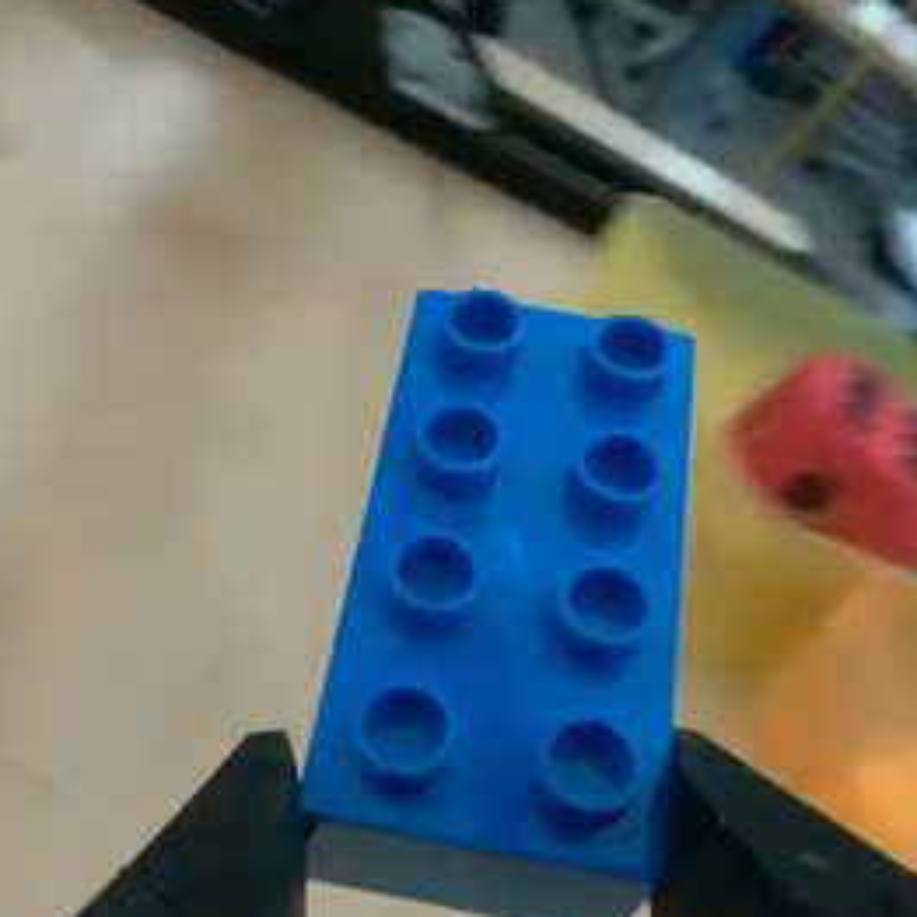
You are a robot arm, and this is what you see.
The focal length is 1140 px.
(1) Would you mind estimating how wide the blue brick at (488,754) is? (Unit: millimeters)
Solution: about 31 mm
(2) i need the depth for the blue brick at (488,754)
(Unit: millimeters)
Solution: about 100 mm
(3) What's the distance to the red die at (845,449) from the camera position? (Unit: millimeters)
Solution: about 390 mm
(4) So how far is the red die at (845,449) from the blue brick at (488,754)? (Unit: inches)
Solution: about 13.2 in
